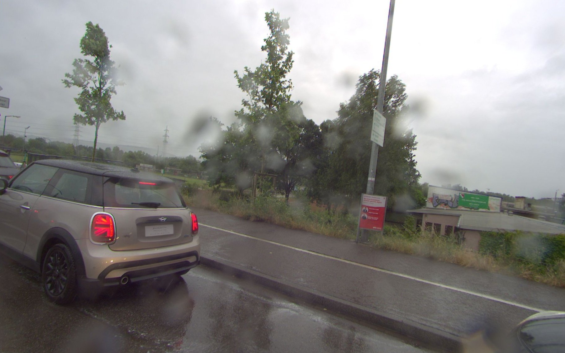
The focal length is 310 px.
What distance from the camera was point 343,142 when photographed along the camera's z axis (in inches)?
1289

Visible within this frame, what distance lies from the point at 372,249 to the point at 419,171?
157ft

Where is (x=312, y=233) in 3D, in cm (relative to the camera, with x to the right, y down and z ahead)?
(85, 154, 858)

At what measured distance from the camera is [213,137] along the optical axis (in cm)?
4305

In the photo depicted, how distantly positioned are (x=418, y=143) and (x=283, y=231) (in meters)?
49.4

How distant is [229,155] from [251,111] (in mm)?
40514

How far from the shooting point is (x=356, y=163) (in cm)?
3248

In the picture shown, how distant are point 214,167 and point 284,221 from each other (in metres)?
37.2

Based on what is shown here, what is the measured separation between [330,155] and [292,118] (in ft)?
91.5

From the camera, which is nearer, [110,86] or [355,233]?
[355,233]

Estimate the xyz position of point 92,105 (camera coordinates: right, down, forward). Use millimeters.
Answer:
(-10379, -3718, 16778)

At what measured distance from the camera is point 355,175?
3331 centimetres

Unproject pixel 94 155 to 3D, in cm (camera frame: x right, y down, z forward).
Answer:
(-1048, -113, 1704)

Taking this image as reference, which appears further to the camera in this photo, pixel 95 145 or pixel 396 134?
pixel 396 134

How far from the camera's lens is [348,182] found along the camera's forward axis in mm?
33002

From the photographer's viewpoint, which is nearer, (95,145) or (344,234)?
(344,234)

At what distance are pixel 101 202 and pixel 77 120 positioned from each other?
1727cm

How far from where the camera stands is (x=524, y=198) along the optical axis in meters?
52.3

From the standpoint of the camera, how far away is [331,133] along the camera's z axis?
3429 centimetres

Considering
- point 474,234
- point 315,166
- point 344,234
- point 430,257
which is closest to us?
point 430,257

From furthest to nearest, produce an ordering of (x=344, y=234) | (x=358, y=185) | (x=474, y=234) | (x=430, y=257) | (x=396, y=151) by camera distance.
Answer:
(x=396, y=151), (x=358, y=185), (x=474, y=234), (x=344, y=234), (x=430, y=257)

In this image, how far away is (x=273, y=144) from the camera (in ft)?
39.4

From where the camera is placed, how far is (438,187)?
5142cm
